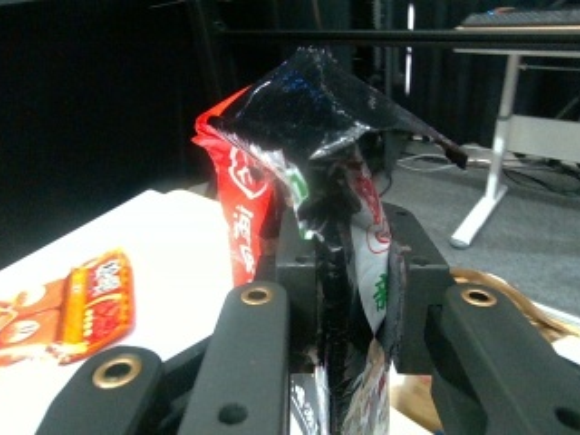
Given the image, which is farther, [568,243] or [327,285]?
[568,243]

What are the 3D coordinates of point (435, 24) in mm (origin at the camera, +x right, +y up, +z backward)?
(681, 900, -1801)

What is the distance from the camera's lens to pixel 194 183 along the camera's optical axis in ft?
5.685

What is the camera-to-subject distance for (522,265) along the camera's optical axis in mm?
1360

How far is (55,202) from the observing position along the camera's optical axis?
1.251 meters

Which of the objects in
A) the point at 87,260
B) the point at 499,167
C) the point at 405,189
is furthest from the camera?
the point at 405,189

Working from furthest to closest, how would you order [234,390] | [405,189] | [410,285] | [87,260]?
[405,189], [87,260], [410,285], [234,390]

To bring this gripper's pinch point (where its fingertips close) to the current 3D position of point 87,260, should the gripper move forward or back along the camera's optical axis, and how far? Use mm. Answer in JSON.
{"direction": "forward", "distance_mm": 490}

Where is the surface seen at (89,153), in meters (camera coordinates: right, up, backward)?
(-0.650, 0.209, -1.304)

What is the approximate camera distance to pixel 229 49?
60.10 inches

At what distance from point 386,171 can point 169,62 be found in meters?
1.077

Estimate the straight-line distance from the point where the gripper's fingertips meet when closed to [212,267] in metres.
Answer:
0.470

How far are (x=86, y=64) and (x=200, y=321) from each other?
107.8 cm

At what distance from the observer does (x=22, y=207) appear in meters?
1.180

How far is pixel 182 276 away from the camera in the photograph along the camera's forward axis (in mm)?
552

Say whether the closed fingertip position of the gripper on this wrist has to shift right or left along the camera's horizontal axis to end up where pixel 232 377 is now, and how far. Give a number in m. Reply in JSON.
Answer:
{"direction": "left", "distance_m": 0.021}

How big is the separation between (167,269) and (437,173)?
1.683 meters

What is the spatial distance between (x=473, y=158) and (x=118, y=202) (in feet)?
5.465

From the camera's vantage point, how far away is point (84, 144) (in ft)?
4.201

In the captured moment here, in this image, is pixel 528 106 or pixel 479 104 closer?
pixel 528 106

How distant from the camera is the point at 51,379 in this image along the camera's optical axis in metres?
0.434

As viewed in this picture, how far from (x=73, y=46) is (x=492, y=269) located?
1527 mm

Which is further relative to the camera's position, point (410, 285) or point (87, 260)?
point (87, 260)

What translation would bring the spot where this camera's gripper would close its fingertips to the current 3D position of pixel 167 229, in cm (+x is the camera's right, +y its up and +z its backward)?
(-21.3, -1.3, -54.4)

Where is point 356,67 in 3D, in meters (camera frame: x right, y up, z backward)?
(0.287, 0.647, -1.691)

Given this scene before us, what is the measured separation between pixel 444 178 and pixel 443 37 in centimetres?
105.9

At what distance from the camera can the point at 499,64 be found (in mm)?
1818
